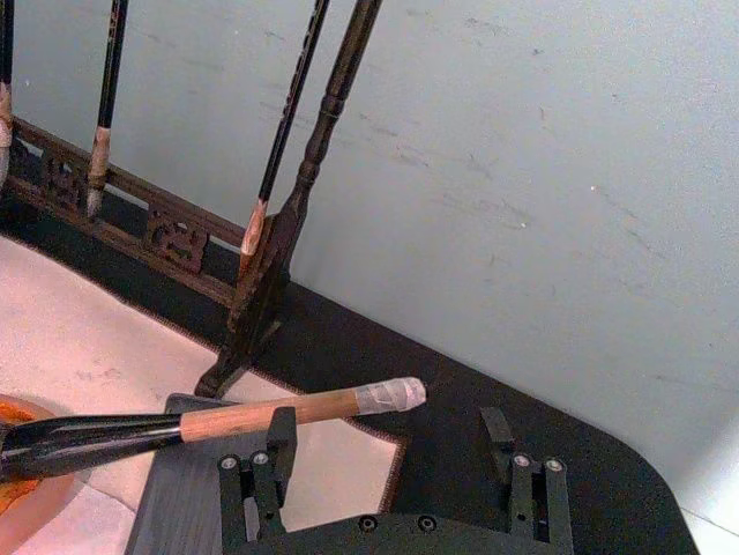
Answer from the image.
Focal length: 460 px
What's the distance from my viewpoint to the surface at <50, 401>? A rough figure will do. Tell me briefly. -> Estimated at 27 cm.
I'd like to know the distance between the surface at <479, 371> and the surface at <134, 300>. A rough figure will do. Tell me briefly. -> I get 33 cm.
I'm trying to figure out if the surface at <119, 533> or the surface at <134, 300> is closer to the camera. Which? Tell me briefly. -> I'd say the surface at <119, 533>.
The surface at <448, 328> — depth? A rough figure will do. Tell me briefly. -> Somewhere near 47 cm.
what depth is the surface at <479, 371> at
A rough figure will do. Tell me briefly. -> I'd say 46 cm.
Is it more than 20 cm from the camera to the surface at <434, 340>? -> yes
